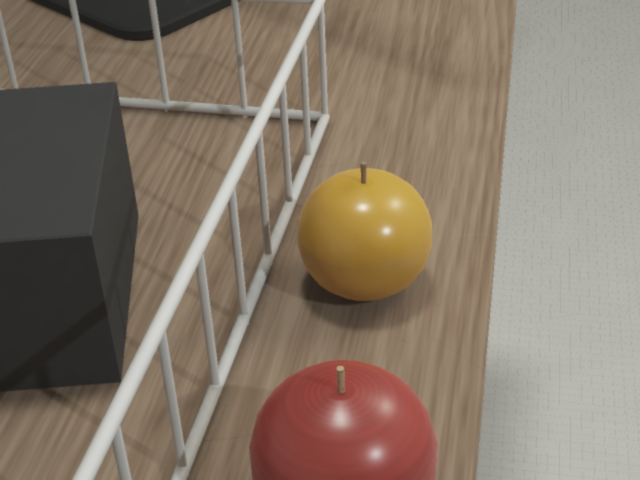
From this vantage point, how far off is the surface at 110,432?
It's about 329mm away.
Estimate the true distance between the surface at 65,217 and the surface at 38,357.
Close to 65mm.
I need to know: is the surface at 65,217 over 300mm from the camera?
Yep
